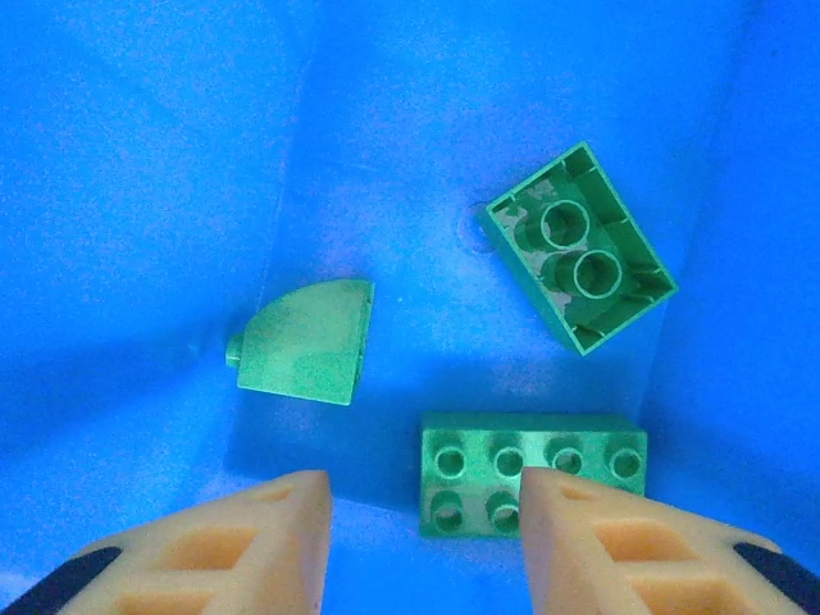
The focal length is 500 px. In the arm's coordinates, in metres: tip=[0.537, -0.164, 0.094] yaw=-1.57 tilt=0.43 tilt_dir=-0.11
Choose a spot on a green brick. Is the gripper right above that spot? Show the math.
Green brick: at (570, 242)
Where the gripper would land: (414, 426)
Error right in the image ~ 0.043 m
Error up in the image ~ 0.052 m
Image right, in the arm's axes = (cos(yaw), sin(yaw)) = (cos(-1.57), sin(-1.57)) = (0.001, -1.000)
Image up, in the arm's axes = (-sin(yaw), cos(yaw)) = (1.000, 0.001)
Move = error right * image right + error up * image up = 0.043 * (0.001, -1.000) + 0.052 * (1.000, 0.001) = (0.052, -0.043) m
Target = tip + move = (0.537, -0.164) + (0.052, -0.043) = (0.589, -0.207) m
Distance to move = sqrt(0.052**2 + (-0.043)**2) = 0.067 m
Lined up (within 0.02 m)? 0.067 >= 0.02, so no
